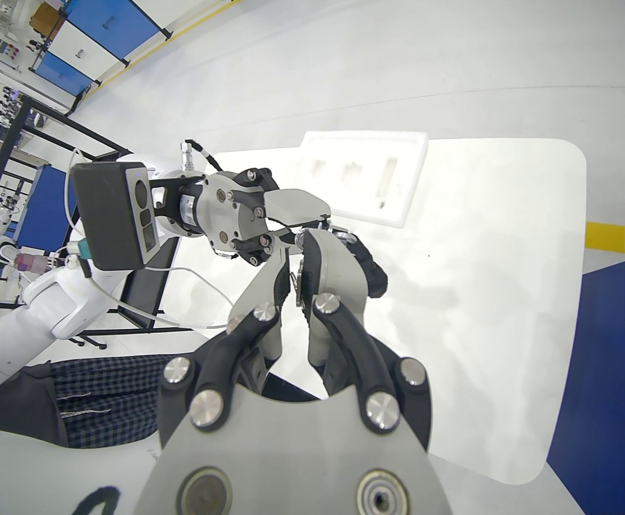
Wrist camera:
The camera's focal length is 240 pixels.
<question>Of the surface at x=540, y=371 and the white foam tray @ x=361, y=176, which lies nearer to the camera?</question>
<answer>The closer one is the surface at x=540, y=371.</answer>
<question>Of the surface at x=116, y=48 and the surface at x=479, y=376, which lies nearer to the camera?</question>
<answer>The closer one is the surface at x=479, y=376.</answer>
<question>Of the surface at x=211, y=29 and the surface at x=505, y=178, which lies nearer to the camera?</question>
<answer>The closer one is the surface at x=505, y=178.</answer>
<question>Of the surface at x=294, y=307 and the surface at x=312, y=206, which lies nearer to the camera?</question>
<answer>The closer one is the surface at x=312, y=206.</answer>
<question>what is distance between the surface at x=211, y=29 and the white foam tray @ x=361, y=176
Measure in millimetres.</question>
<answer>About 3254 mm, straight-line.</answer>
